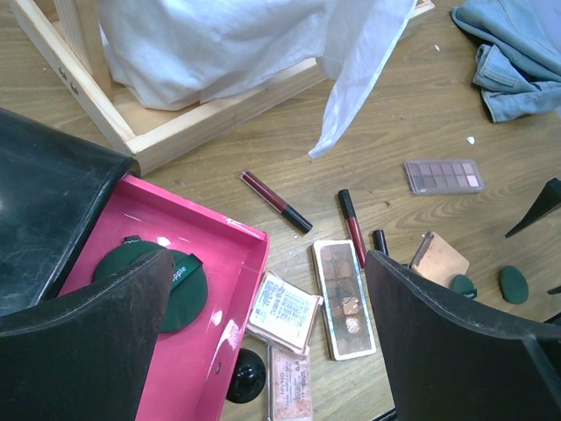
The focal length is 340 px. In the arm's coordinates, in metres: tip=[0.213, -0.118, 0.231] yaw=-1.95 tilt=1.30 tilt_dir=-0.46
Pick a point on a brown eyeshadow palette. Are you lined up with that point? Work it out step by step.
Brown eyeshadow palette: pixel (443, 175)
Where the gripper would land if lowered straight down: (233, 296)
Gap right in the picture ≈ 0.317 m
Gap up in the picture ≈ 0.213 m
Picture right, in the arm's axes = (cos(yaw), sin(yaw)) = (cos(-1.95), sin(-1.95)) = (-0.370, -0.929)
Picture up, in the arm's axes = (-sin(yaw), cos(yaw)) = (0.929, -0.370)
Move = gap right × picture right + gap up × picture up = 0.317 × (-0.370, -0.929) + 0.213 × (0.929, -0.370) = (0.081, -0.373) m
Goal = tip + move = (0.213, -0.118) + (0.081, -0.373) = (0.294, -0.491) m
Length of the move = √(0.081² + (-0.373)²) = 0.382 m
Lined up (within 0.02 m)? 0.382 ≥ 0.02, so no
